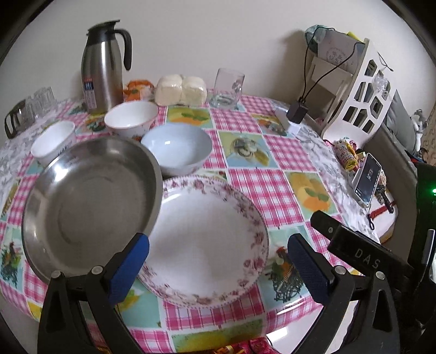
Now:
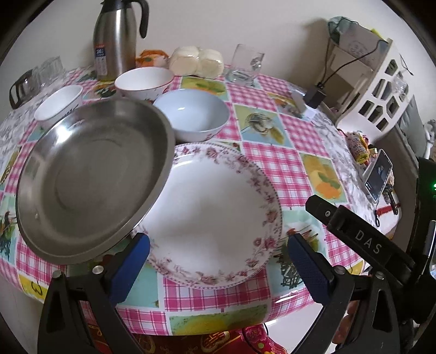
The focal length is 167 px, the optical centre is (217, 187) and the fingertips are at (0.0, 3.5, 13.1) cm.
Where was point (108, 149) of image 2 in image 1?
[103, 186]
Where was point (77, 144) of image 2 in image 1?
[74, 181]
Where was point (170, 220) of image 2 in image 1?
[165, 249]
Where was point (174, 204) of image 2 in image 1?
[167, 235]
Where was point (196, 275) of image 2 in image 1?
[192, 297]
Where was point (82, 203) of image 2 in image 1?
[85, 237]
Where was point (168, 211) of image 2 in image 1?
[163, 242]
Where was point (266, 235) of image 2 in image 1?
[255, 256]
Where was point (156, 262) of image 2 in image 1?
[155, 288]
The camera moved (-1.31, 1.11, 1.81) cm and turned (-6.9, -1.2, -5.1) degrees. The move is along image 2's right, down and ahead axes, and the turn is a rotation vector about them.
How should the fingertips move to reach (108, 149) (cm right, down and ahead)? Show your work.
In image 1: (103, 186)
Lens distortion: too large to triangulate
Estimated depth ≈ 18.5 cm
Right of the camera ≈ -14.6 cm
Down from the camera ≈ -5.1 cm
From the fingertips = (right, down, depth) - fingertips = (-14.6, -5.1, 18.5) - (0.0, 3.5, 13.1) = (-14.6, -8.6, 5.4) cm
Between the fingers? no
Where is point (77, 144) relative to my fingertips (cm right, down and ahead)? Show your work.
In image 1: (74, 181)
Lens distortion: too large to triangulate
Estimated depth ≈ 17.7 cm
Right of the camera ≈ -20.7 cm
Down from the camera ≈ -6.3 cm
From the fingertips = (right, down, depth) - fingertips = (-20.7, -6.3, 17.7) - (0.0, 3.5, 13.1) = (-20.7, -9.8, 4.6) cm
Between the fingers? no
